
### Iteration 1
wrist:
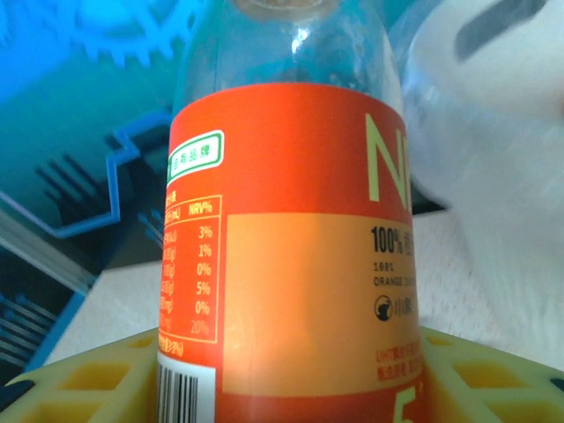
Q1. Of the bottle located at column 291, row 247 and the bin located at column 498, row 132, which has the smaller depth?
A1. That would be the bottle.

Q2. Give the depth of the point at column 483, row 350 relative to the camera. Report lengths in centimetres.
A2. About 7.3 cm from the camera.


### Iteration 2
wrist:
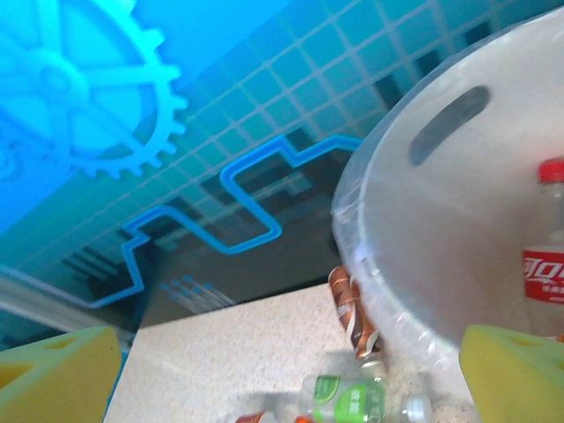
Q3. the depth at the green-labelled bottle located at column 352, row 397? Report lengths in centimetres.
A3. Its depth is about 41.8 cm.

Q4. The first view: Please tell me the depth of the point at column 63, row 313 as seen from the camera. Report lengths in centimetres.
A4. Depth: 83.5 cm.


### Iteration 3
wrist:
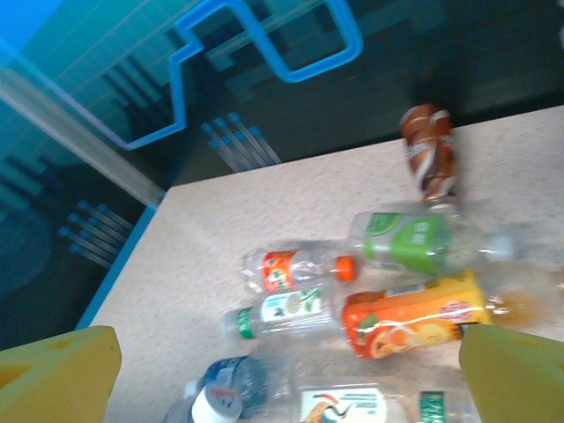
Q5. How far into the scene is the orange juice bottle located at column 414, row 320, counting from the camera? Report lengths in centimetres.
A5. Roughly 29.8 cm from the viewpoint.

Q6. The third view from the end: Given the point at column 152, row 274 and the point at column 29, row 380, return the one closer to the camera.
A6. Should be the point at column 29, row 380.


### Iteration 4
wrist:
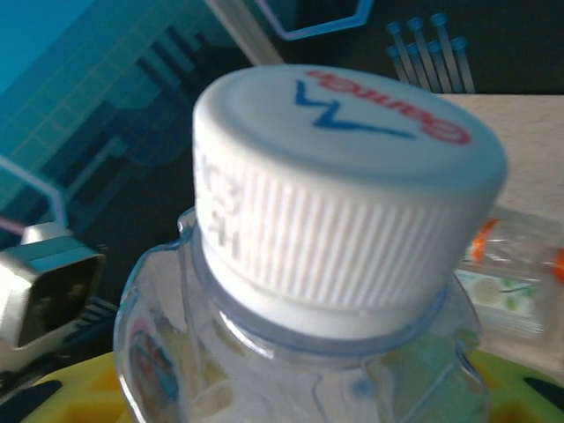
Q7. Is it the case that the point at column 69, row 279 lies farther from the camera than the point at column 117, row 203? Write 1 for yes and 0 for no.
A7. 0

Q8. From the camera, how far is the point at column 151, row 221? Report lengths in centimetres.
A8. Roughly 73.9 cm.

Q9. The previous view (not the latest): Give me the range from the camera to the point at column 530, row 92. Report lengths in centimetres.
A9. Somewhere near 41.4 cm.

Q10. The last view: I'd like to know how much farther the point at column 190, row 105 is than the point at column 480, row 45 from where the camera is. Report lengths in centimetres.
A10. Close to 27.5 cm.


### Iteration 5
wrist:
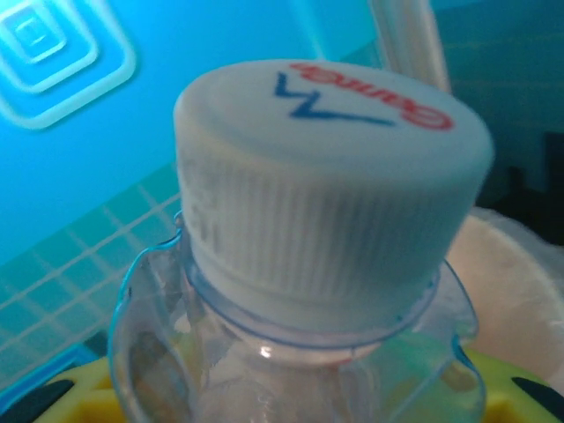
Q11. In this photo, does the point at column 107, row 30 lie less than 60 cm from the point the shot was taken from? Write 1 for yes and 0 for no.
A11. 1


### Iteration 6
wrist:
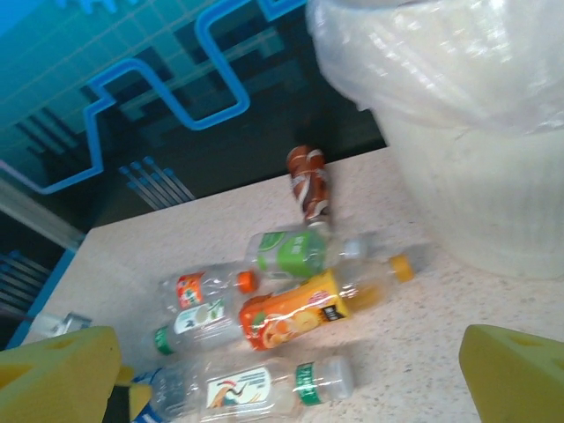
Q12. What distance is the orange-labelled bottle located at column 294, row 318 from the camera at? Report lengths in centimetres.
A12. Depth: 38.4 cm.

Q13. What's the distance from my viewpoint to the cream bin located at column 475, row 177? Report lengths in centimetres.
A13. The camera is 25.5 cm from the cream bin located at column 475, row 177.

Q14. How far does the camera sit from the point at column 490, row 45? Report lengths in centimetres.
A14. The camera is 16.7 cm from the point at column 490, row 45.

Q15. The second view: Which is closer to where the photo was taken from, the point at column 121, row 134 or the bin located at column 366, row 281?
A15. The bin located at column 366, row 281.

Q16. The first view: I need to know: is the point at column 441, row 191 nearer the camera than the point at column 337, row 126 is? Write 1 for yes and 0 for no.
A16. 0

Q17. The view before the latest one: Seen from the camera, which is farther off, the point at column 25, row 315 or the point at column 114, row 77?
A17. The point at column 25, row 315 is the farther one.

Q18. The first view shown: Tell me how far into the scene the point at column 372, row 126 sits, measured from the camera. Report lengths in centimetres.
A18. I'd say 7.0 cm.

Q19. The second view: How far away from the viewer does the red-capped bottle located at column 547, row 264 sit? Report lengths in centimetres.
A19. Approximately 30.1 cm.

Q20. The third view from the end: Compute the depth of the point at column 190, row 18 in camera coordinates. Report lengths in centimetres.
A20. Depth: 67.8 cm.

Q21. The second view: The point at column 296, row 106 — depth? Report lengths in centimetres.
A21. Somewhere near 37.1 cm.

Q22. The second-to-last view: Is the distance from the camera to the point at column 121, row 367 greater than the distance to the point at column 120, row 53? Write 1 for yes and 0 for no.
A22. 0

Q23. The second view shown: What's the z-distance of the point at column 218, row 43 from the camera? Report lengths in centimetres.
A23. Close to 33.0 cm.

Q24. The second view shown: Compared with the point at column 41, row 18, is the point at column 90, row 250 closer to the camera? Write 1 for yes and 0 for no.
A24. 0

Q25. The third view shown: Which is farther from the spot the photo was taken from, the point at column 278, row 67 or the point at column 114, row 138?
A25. The point at column 114, row 138 is deeper.

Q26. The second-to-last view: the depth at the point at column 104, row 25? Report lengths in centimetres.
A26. The camera is 26.4 cm from the point at column 104, row 25.

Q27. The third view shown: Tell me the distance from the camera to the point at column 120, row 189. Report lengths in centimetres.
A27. Roughly 87.1 cm from the viewpoint.

